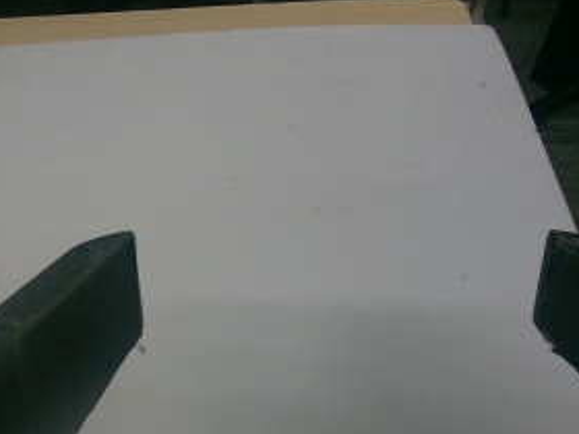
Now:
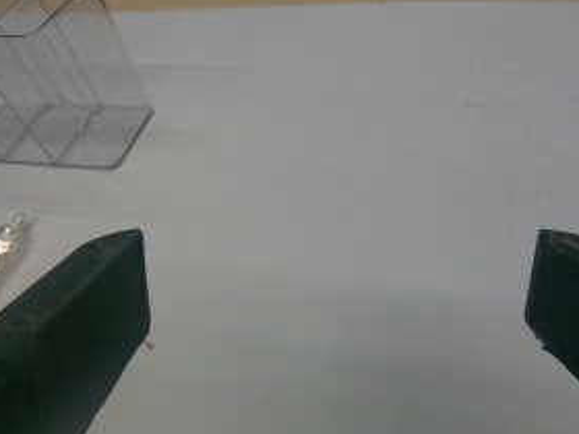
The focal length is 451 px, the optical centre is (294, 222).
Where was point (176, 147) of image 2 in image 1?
[2, 189]
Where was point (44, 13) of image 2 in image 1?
out of view
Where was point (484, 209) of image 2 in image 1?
[293, 229]
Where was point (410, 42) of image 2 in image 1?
[248, 68]
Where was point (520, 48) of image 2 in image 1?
[346, 70]
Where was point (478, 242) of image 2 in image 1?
[283, 263]
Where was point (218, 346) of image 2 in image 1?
hidden
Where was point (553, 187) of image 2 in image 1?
[358, 202]
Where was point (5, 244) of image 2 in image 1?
out of view
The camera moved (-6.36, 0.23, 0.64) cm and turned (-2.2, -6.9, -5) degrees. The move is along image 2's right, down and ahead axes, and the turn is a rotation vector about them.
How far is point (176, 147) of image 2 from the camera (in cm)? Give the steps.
Same point in image 1: (2, 189)
Lens distortion: small
Without the rotation = (2, 189) rotated by (2.2, 6.9, 5) degrees = (77, 153)
Shift in x = 77 − 176 = -99 px
Pixels from centre = 77 − 294 = -217 px
Depth = (focal length × move right − pixels from centre × move ahead) / shift = (451 × (-6.36) − (-217) × 0.64) / (-99) = (-2868.36 − (-138.88)) / (-99) = -2729.48 / (-99) = 27.6 cm
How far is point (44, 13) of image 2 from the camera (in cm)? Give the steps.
Same point in image 1: out of view, so can't triangulate
Estimated depth ≈ 24.1 cm
